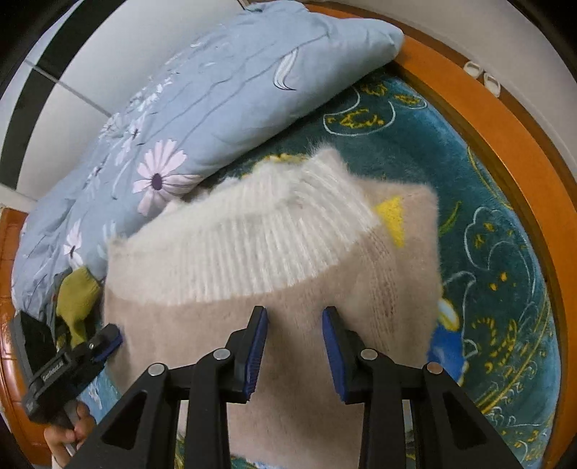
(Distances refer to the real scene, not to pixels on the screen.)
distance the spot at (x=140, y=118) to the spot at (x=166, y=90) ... 100 mm
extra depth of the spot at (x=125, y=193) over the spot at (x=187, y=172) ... 59 mm
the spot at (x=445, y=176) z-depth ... 192 mm
